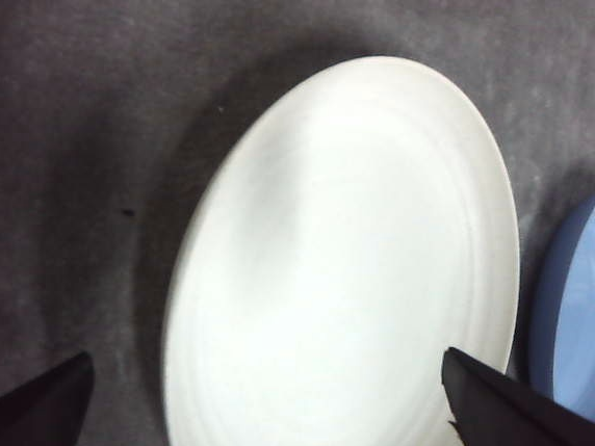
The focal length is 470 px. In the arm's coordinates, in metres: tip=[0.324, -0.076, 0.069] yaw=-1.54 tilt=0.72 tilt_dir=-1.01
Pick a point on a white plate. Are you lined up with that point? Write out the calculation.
White plate: pixel (345, 292)
Going straight down, the gripper lands at: (197, 338)
Error right in the image ≈ 0.075 m
Error up in the image ≈ 0.010 m
Image right, in the arm's axes = (cos(yaw), sin(yaw)) = (cos(-1.54), sin(-1.54)) = (0.031, -1.000)
Image up, in the arm's axes = (-sin(yaw), cos(yaw)) = (1.000, 0.031)
Move = error right × image right + error up × image up = 0.075 × (0.031, -1.000) + 0.010 × (1.000, 0.031) = (0.012, -0.075) m
Target = tip + move = (0.324, -0.076) + (0.012, -0.075) = (0.336, -0.151) m
Distance to move = √(0.012² + (-0.075)²) = 0.076 m
Lined up (within 0.02 m)? 0.076 ≥ 0.02, so no
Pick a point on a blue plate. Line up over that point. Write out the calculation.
Blue plate: pixel (569, 313)
Going straight down, the gripper lands at: (197, 338)
Error right in the image ≈ 0.308 m
Error up in the image ≈ -0.024 m, after correcting for the viewing angle (in raw pixels, the point is above the landing spot)
Image right, in the arm's axes = (cos(yaw), sin(yaw)) = (cos(-1.54), sin(-1.54)) = (0.031, -1.000)
Image up, in the arm's axes = (-sin(yaw), cos(yaw)) = (1.000, 0.031)
Move = error right × image right + error up × image up = 0.308 × (0.031, -1.000) + (-0.024) × (1.000, 0.031) = (-0.014, -0.309) m
Target = tip + move = (0.324, -0.076) + (-0.014, -0.309) = (0.310, -0.385) m
Distance to move = √((-0.014)² + (-0.309)²) = 0.309 m
Lined up already (within 0.02 m)? 0.309 ≥ 0.02, so no
